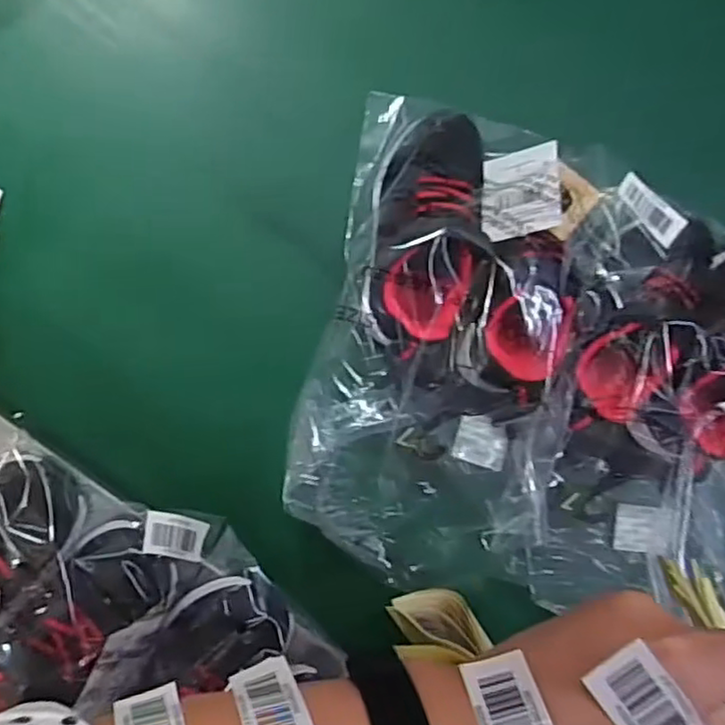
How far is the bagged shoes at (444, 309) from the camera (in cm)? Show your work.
Edges: (492, 121), (381, 576)
Real size ≈ 31.5 cm
Apparent size = sqrt((492 - 381)^2 + (576 - 121)^2) = 468 px
Focal length ≈ 680 px
Distance = focal length * real size / apparent size = 680 * 31.5 / 468 = 45.8 cm
